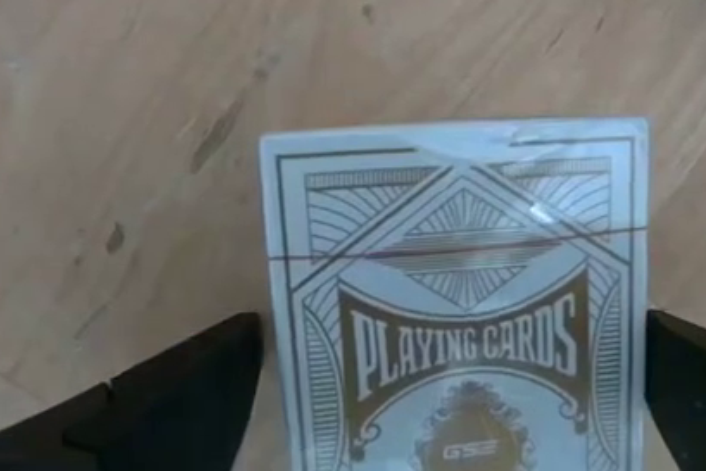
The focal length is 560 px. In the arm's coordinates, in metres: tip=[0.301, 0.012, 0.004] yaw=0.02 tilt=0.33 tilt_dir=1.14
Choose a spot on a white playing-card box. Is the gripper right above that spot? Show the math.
White playing-card box: pixel (454, 339)
Spot straight below the gripper: (445, 332)
Gap right in the image ≈ -0.002 m
Gap up in the image ≈ 0.002 m
Image right, in the arm's axes = (cos(yaw), sin(yaw)) = (cos(0.02), sin(0.02)) = (1.000, 0.020)
Image up, in the arm's axes = (-sin(yaw), cos(yaw)) = (-0.020, 1.000)
Move = gap right × image right + gap up × image up = -0.002 × (1.000, 0.020) + 0.002 × (-0.020, 1.000) = (-0.002, 0.002) m
New position = tip + move = (0.301, 0.012) + (-0.002, 0.002) = (0.299, 0.014) m
Length of the move = √((-0.002)² + 0.002²) = 0.003 m
Lined up (within 0.02 m)? 0.003 < 0.02, so yes
